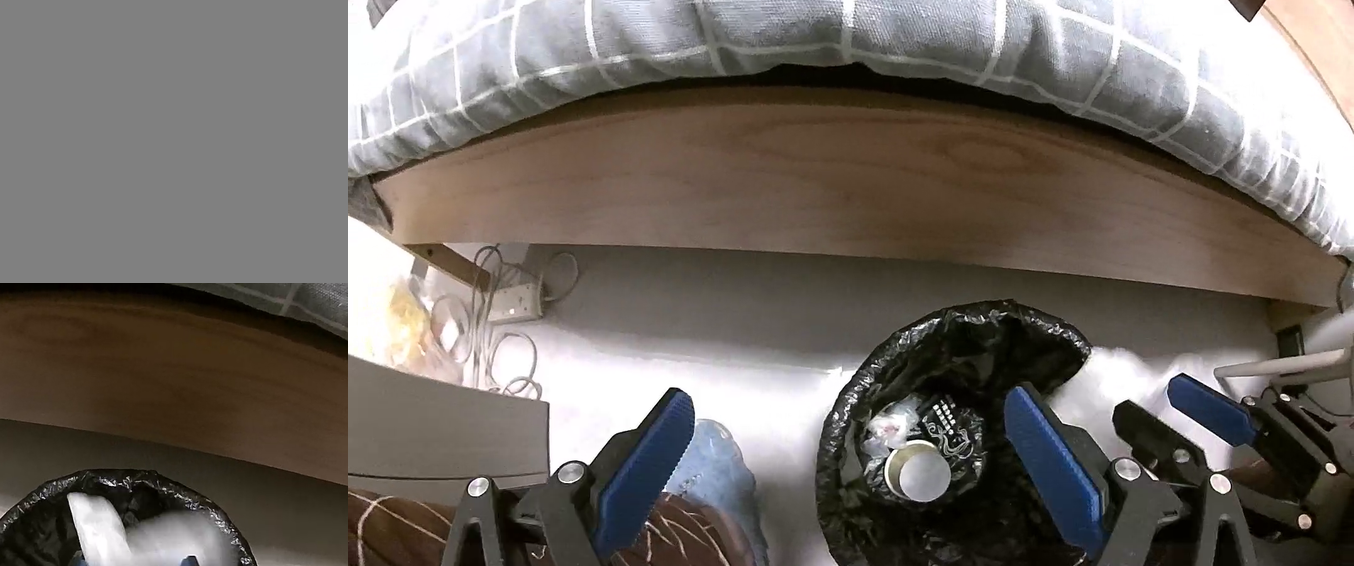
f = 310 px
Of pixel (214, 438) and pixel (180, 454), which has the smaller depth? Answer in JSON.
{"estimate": "pixel (214, 438)"}
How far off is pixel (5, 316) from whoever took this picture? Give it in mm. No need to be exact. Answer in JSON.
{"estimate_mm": 167}
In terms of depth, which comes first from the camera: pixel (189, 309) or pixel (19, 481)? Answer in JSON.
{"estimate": "pixel (189, 309)"}
